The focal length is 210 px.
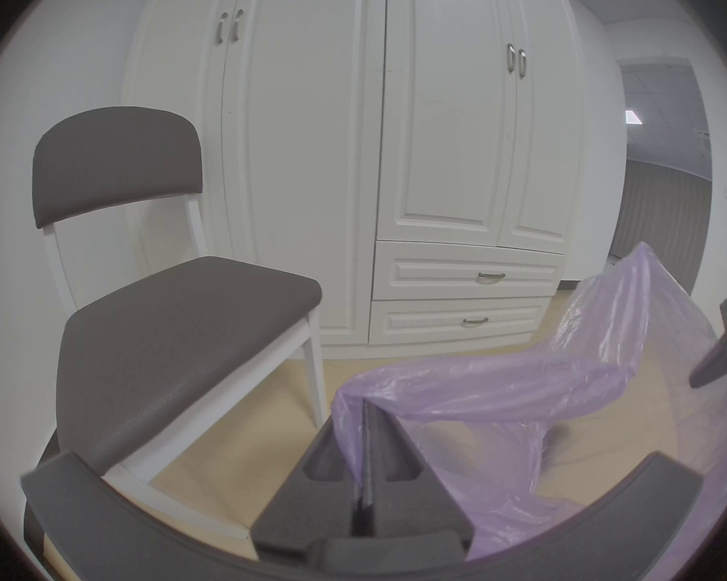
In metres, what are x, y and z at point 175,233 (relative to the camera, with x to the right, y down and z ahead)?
(-0.541, -0.164, 0.480)

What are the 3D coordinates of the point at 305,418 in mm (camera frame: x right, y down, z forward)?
(-164, 365, 542)

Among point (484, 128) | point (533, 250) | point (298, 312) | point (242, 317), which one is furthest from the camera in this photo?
point (533, 250)

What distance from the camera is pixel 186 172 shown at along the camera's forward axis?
353mm

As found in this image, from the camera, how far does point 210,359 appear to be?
171 millimetres

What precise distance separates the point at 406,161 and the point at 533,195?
17.54 inches

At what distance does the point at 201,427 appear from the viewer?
0.563ft

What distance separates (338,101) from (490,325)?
883mm

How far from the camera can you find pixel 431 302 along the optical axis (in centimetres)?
68.0

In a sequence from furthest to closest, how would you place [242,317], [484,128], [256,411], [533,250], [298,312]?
1. [533,250]
2. [256,411]
3. [484,128]
4. [298,312]
5. [242,317]

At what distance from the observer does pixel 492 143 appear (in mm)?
466

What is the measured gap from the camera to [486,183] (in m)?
0.520

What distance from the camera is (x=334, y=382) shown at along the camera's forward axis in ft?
2.221

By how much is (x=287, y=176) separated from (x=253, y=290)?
13.01 inches

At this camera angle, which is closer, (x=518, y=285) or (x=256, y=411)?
(x=256, y=411)

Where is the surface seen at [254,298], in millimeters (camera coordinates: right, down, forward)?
(-148, 12, 271)

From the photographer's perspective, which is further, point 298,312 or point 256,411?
point 256,411

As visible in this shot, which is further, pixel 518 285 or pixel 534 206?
pixel 518 285

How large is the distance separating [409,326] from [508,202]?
512mm

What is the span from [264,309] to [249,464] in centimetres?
46.0

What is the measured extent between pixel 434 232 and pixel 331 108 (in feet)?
1.367

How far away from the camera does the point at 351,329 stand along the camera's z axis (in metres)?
0.699

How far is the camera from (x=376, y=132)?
440 millimetres
